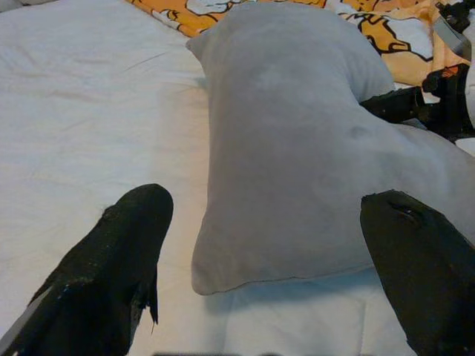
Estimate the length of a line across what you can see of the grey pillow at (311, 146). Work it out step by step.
Real span: about 20.2 cm
Opposite edges: (210, 149), (451, 144)
Span in the image = sqrt((451 - 210)^2 + (149 - 144)^2) = 241 px
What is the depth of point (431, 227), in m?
0.074
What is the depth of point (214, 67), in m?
0.370
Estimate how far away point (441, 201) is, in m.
0.211
